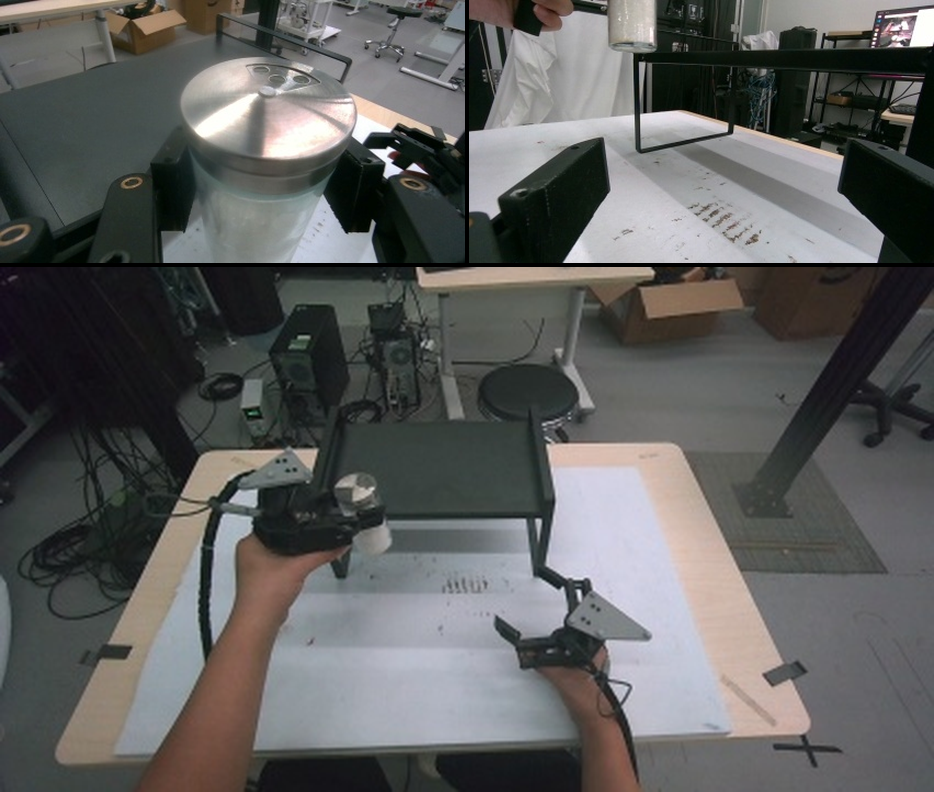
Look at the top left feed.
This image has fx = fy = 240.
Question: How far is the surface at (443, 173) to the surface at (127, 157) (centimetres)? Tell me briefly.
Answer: ~33.0 cm

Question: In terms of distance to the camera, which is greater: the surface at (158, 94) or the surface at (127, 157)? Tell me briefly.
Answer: The more distant is the surface at (158, 94).

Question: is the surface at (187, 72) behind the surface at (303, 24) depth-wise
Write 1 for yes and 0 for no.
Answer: 0

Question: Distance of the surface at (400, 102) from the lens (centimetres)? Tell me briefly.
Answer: I'd say 203.7 cm.

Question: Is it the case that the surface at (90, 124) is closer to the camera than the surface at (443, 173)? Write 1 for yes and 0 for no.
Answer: 1

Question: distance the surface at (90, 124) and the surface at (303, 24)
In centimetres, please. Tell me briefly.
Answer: ~284.9 cm

